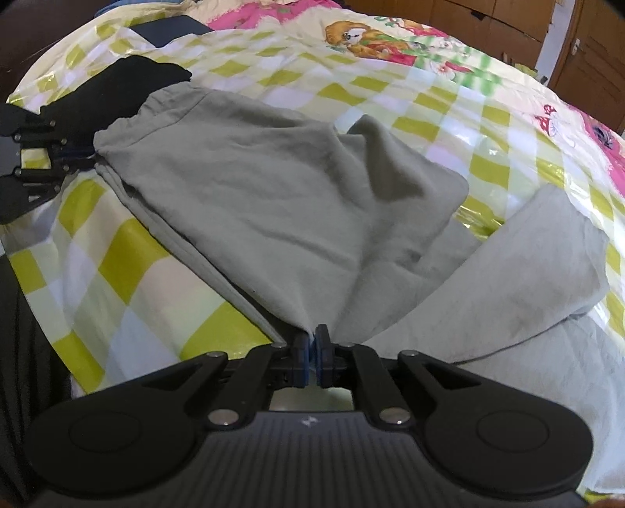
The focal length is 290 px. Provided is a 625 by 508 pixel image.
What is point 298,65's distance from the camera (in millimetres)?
387

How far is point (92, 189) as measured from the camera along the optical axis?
218 mm

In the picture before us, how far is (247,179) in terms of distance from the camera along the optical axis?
20.5 cm

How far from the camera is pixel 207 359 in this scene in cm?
8.2

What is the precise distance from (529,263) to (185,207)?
0.284 meters

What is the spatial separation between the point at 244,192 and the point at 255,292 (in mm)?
79

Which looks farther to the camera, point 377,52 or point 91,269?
point 377,52

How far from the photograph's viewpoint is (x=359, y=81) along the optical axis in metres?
0.404

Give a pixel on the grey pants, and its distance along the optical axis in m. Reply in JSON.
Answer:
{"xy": [274, 203], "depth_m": 0.197}

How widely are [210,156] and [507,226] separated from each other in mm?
264

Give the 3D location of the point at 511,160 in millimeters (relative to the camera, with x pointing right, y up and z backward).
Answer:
(278, 139, -305)

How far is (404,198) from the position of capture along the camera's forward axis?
206 mm

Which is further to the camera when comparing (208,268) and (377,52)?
(377,52)

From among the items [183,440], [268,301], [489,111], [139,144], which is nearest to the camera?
[183,440]

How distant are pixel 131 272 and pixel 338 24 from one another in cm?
85.0

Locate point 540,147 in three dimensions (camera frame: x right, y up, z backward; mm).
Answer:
(387, 189, -334)

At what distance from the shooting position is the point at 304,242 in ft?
0.587

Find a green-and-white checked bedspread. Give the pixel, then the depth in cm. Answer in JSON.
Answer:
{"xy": [129, 250], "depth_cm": 17.6}

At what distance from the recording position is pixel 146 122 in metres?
0.268
